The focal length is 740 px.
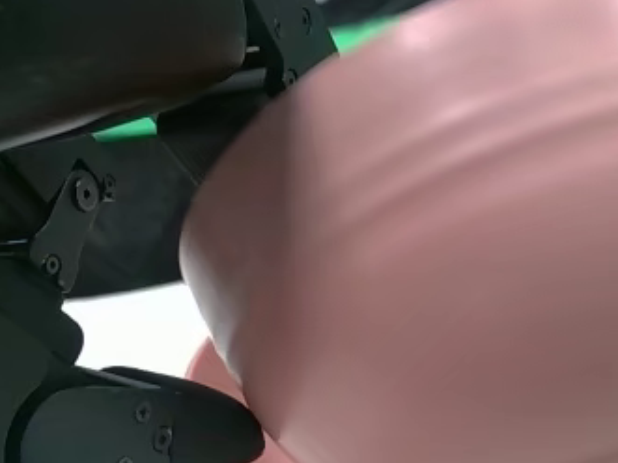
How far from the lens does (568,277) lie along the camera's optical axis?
0.095 meters

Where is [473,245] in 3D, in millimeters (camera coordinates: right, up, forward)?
(21, -2, 96)

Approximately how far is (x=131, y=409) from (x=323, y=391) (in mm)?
29

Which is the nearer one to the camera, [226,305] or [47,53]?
[47,53]

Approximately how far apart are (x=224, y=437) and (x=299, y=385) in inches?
0.70

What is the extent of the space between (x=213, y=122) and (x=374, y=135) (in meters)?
0.034

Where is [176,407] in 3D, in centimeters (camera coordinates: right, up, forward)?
(-2.1, -2.8, 11.4)

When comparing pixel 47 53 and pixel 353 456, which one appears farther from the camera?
pixel 353 456

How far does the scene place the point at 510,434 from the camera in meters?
0.106

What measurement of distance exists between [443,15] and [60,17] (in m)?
0.050

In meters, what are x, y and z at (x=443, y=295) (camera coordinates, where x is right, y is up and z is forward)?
(0.018, -0.009, 0.099)

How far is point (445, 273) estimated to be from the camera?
9.8cm

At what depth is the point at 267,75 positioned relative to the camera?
11.9 centimetres

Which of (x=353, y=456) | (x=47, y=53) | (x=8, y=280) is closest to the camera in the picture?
(x=47, y=53)

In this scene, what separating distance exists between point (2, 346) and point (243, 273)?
40mm

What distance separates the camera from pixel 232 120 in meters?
0.121

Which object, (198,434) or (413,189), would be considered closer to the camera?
(413,189)

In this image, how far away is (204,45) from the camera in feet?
0.282

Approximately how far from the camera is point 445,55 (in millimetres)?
96

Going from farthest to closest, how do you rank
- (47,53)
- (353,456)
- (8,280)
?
(353,456), (8,280), (47,53)

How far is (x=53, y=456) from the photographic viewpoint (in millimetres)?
96

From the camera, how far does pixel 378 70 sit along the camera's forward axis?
0.324 ft
